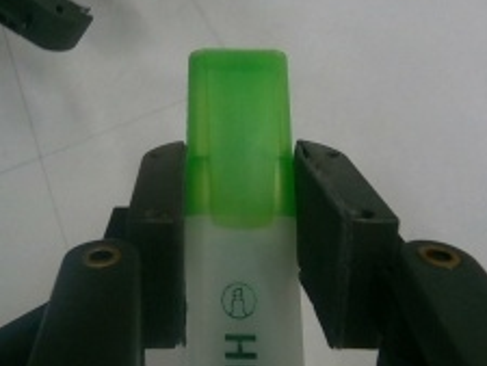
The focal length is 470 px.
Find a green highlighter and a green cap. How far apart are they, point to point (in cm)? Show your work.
Green highlighter: at (245, 354), depth ≈ 7.4 cm
Green cap: at (239, 118), depth ≈ 8.8 cm
Gap in the image plane ≈ 3.8 cm
Depth gap = 8.8 - 7.4 = 1.4 cm
Straight-line distance = sqrt(gap in the image plane^2 + depth gap^2) = sqrt(3.8^2 + 1.4^2) = 4.0 cm
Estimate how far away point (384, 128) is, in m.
0.188
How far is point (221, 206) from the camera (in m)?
0.081
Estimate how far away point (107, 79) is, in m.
0.215
